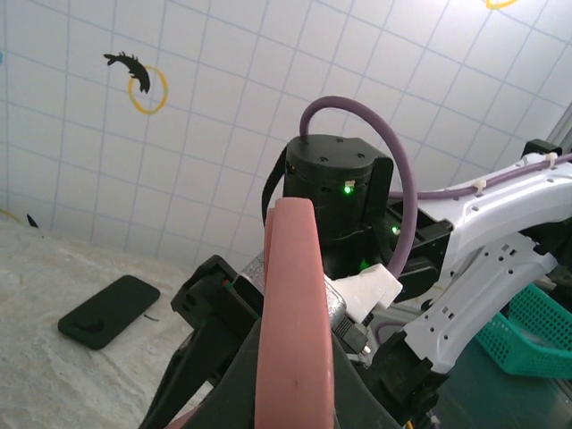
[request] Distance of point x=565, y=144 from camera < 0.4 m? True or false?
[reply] false
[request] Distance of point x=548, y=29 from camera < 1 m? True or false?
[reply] true
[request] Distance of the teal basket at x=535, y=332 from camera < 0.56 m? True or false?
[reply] false
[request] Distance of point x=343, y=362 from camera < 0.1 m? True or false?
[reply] true
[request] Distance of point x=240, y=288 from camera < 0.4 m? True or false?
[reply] true
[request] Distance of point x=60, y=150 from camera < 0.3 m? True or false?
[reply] false
